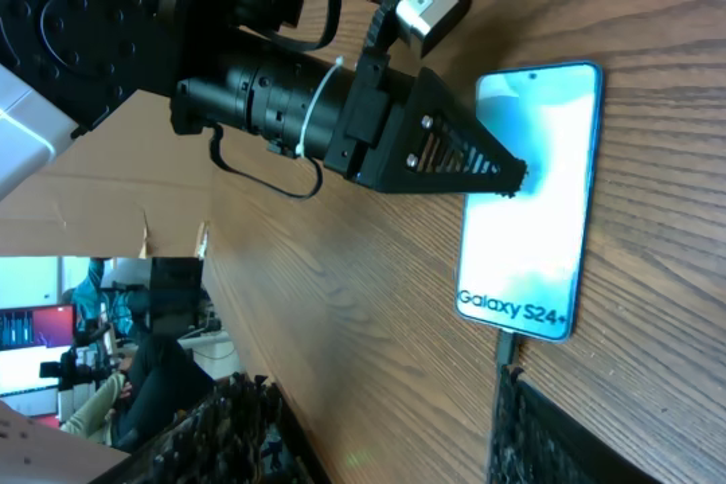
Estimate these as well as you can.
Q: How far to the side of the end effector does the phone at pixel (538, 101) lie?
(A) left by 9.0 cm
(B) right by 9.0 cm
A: B
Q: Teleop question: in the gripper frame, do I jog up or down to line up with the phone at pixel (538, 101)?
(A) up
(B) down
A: A
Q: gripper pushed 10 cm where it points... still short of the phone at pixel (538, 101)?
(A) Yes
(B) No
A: A
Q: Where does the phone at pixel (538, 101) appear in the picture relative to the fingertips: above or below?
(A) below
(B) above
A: B
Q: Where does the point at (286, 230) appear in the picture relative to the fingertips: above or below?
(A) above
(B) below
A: A
